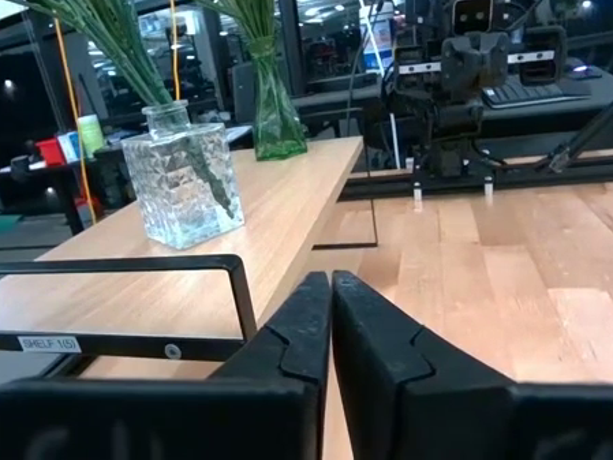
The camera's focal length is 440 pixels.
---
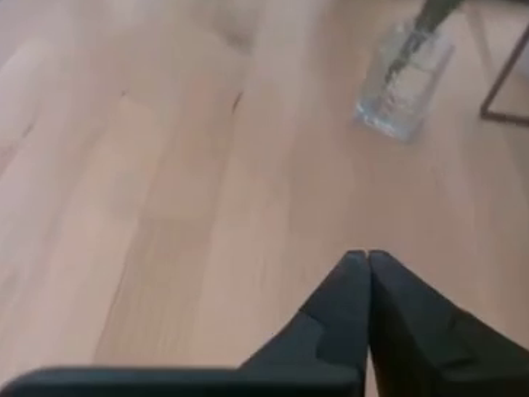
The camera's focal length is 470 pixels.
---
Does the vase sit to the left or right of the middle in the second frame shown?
right
